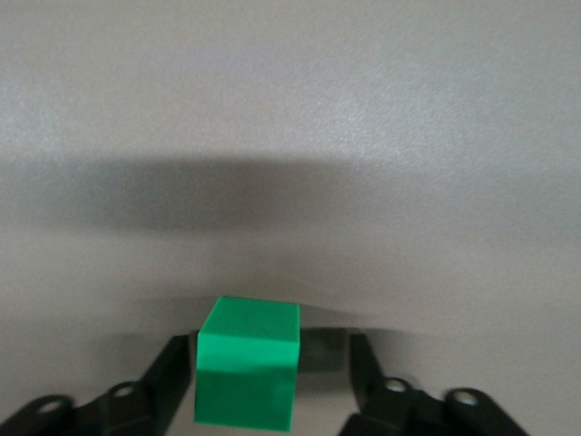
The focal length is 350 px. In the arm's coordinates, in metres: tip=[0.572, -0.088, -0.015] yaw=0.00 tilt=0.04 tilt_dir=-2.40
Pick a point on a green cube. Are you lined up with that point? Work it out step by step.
Green cube: at (247, 371)
Where the gripper would land: (269, 347)
Offset right in the picture: about -0.003 m
Offset up in the picture: about 0.013 m (measured parallel to the ground, though from here the point appears below the landing spot)
Picture right, in the arm's axes = (cos(yaw), sin(yaw)) = (cos(0.00), sin(0.00)) = (1.000, 0.000)
Picture up, in the arm's axes = (-sin(yaw), cos(yaw)) = (0.000, 1.000)
Move = offset right * picture right + offset up * picture up = -0.003 * (1.000, 0.000) + 0.013 * (0.000, 1.000) = (-0.003, 0.013) m
Target = tip + move = (0.572, -0.088) + (-0.003, 0.013) = (0.569, -0.075) m
Distance to move = sqrt((-0.003)^2 + 0.013^2) = 0.013 m
Lined up (within 0.02 m)? 0.013 < 0.02, so yes
